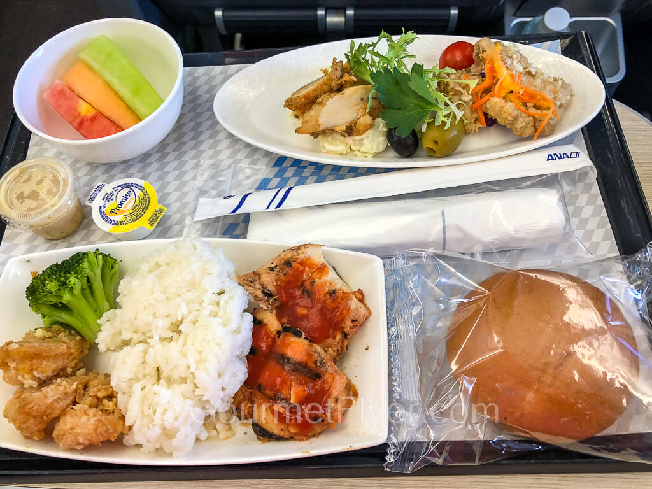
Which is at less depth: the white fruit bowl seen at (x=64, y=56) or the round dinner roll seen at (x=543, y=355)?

round dinner roll

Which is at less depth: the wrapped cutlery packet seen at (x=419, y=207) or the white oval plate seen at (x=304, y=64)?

wrapped cutlery packet

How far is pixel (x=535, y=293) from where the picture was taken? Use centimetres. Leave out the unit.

30

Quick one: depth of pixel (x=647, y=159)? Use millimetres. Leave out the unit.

383

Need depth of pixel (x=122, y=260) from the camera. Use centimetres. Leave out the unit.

33

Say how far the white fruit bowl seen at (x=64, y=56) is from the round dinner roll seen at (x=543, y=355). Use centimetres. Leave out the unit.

31

